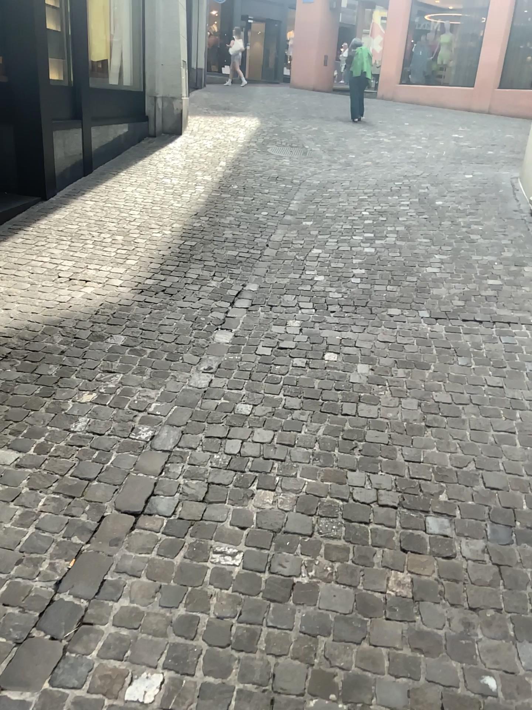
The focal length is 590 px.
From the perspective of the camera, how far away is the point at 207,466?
247 cm

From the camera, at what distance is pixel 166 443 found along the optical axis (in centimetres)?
259

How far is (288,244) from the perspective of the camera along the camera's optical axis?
16.3 feet

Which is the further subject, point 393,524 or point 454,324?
point 454,324

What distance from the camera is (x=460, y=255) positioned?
15.6 ft

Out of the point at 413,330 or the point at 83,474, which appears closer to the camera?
the point at 83,474

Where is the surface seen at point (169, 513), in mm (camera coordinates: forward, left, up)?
(2207, 360, -622)

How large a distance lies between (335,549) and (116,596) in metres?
0.75

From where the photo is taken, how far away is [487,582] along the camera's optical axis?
1.95m

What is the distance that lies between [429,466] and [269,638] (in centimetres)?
107

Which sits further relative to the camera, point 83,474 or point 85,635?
point 83,474

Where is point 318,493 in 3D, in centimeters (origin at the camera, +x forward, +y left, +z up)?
(232, -21, -58)

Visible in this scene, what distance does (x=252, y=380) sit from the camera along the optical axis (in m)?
3.09

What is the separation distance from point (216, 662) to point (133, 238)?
3.87 metres

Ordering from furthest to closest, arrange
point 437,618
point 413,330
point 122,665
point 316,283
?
point 316,283 > point 413,330 > point 437,618 > point 122,665

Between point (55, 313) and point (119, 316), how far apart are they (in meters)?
0.39

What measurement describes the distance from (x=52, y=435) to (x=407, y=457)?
1551 millimetres

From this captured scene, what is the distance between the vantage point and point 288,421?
2766 mm

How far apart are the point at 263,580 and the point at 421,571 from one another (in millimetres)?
534

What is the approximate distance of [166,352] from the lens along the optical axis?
3.32 meters

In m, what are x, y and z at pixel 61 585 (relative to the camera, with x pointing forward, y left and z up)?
(1.88, 0.65, -0.76)

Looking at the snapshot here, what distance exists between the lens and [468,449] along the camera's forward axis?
8.47 ft

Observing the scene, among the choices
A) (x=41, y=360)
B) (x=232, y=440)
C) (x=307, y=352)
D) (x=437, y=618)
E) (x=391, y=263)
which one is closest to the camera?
(x=437, y=618)
